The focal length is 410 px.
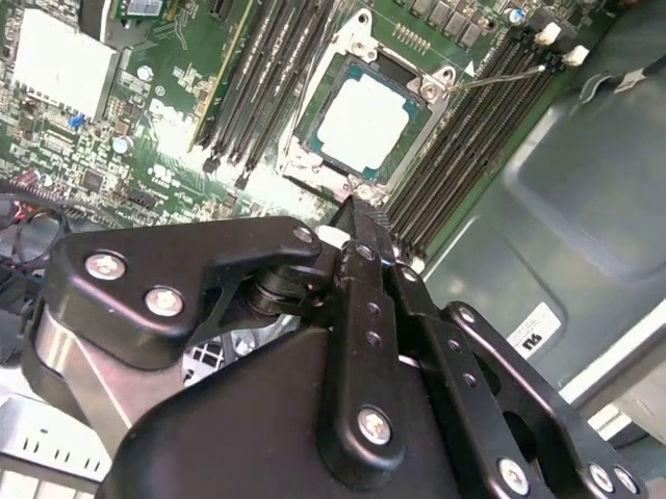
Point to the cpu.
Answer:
[362,123]

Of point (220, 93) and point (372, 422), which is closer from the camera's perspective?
point (372, 422)

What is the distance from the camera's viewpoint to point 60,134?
0.249m

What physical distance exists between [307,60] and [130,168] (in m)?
0.130

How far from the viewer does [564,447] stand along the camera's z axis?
3.51 inches

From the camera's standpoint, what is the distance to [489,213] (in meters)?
0.255

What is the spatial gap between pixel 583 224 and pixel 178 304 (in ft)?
0.599

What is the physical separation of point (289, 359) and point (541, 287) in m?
0.153

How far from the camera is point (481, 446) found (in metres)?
0.070

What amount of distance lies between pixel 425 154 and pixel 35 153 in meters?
0.242

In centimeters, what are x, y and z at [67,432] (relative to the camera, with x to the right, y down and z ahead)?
(-16.4, 11.6, 25.2)

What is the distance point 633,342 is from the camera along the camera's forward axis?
0.438 feet

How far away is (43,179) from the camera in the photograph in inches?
10.30

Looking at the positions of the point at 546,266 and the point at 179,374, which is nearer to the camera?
the point at 179,374

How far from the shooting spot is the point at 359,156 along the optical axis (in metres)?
0.249

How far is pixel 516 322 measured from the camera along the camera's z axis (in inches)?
7.65

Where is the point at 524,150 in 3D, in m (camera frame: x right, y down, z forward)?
(0.120, -0.060, 0.253)

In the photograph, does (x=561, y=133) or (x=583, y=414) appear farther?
(x=561, y=133)
